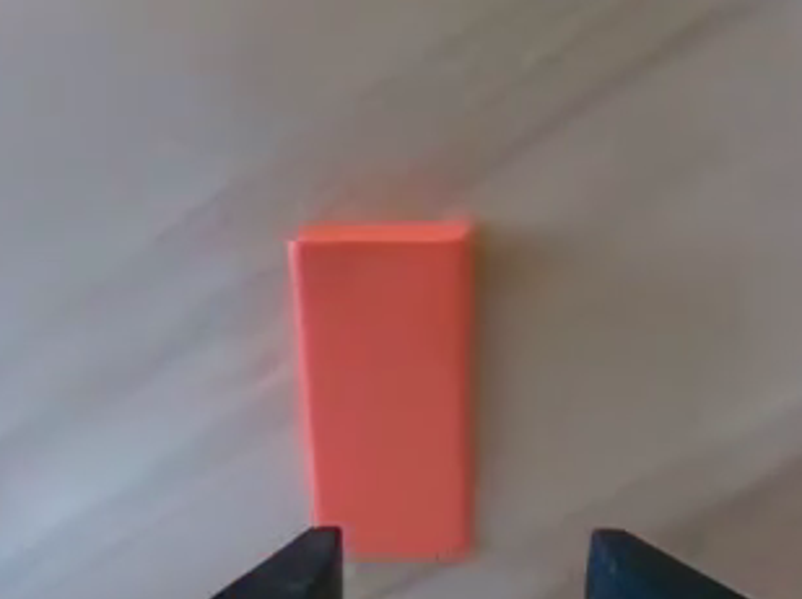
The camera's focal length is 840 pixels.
The real-world width of the red bar seen at (385, 385) is close to 31 millimeters.
The longest measurement of the red bar seen at (385, 385) is around 62 millimeters.
